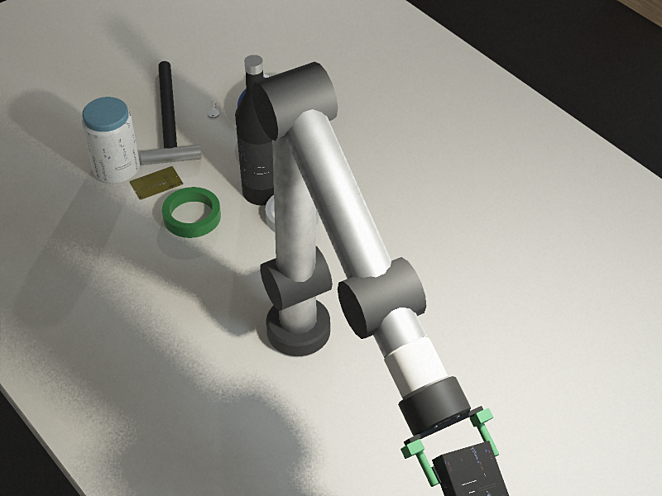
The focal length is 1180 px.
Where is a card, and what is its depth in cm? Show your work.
Position in the image: (155, 183)
Edges: (134, 190), (177, 175)
Size in pixels = √((177 − 134)² + (190 − 175)²) = 46 px
True size ≈ 8.4 cm
Depth = focal length × true size ÷ size in pixels = 1180 × 8.4 ÷ 46 = 215.5 cm
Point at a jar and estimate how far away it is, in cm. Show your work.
Position in the image: (110, 140)
Edges: (102, 98), (119, 182)
Size in pixels = √((119 − 102)² + (182 − 98)²) = 86 px
True size ≈ 15.7 cm
Depth = focal length × true size ÷ size in pixels = 1180 × 15.7 ÷ 86 = 215.4 cm
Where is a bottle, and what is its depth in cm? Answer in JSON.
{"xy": [253, 141], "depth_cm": 200.2}
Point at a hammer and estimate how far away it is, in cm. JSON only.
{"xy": [169, 126], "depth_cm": 222.2}
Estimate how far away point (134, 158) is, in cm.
214.3
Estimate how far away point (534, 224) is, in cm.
208.0
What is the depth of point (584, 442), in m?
1.779
